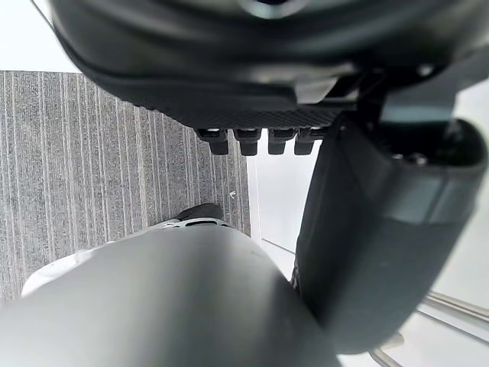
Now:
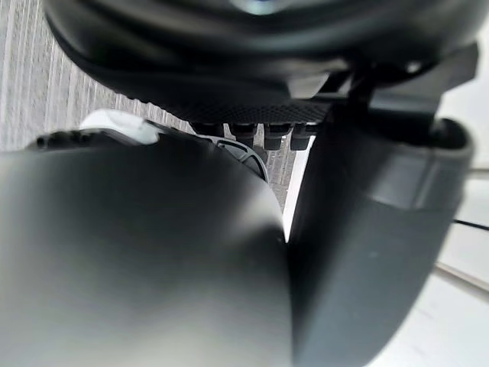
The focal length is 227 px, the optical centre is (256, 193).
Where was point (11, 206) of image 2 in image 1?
out of view
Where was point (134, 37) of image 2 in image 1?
on the gripper
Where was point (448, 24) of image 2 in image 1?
on the gripper
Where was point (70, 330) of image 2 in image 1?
out of view
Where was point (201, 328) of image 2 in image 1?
out of view
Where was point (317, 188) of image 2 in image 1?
on the gripper
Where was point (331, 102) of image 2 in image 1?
on the gripper
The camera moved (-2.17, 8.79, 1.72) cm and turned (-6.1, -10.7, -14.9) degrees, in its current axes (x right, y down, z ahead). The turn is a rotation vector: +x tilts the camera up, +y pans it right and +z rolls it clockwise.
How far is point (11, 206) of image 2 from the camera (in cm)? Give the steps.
In image 1: out of view, so can't triangulate
Estimated depth ≈ 5.7 cm
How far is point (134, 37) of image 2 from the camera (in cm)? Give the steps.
In image 1: it moves with the camera, so can't triangulate
Estimated depth ≈ 4.6 cm
